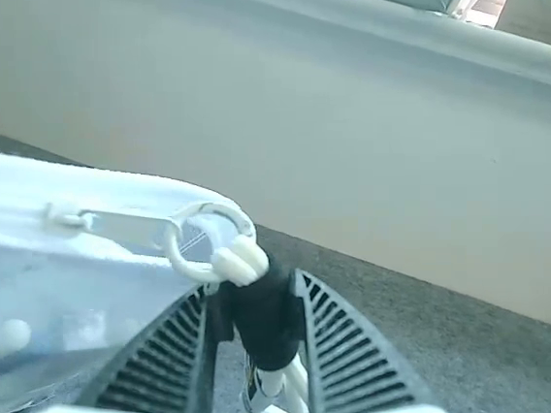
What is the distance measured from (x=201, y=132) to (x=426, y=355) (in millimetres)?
330

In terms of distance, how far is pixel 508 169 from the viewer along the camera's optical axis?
16.89 inches

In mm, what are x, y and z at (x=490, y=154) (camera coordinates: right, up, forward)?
(213, 52, 428)

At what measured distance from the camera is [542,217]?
1.442 ft

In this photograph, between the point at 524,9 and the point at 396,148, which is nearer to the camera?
the point at 524,9

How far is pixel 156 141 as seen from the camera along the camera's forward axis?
52.3cm

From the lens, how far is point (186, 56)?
46.9 centimetres

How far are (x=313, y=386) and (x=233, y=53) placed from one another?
416 mm

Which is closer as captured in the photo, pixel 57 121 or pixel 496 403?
pixel 496 403

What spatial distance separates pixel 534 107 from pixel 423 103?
9.9cm

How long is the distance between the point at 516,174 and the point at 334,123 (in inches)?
7.43

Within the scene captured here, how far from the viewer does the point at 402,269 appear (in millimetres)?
507

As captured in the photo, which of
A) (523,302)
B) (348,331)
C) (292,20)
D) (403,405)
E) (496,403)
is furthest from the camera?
(523,302)

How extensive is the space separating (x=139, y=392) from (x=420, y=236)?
43.8 centimetres

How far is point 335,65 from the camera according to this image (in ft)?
1.408

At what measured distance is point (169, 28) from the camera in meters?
0.460

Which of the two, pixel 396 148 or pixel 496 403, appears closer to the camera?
pixel 496 403

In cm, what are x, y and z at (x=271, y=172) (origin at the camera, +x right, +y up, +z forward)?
(-0.5, 3.9, 49.9)

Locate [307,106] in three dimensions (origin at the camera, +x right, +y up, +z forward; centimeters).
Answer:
(3.4, 10.5, 45.5)

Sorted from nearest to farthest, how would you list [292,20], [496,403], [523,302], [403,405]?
1. [403,405]
2. [496,403]
3. [292,20]
4. [523,302]

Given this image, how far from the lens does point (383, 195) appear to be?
1.557ft

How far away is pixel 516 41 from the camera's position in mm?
366

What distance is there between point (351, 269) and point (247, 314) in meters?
0.386
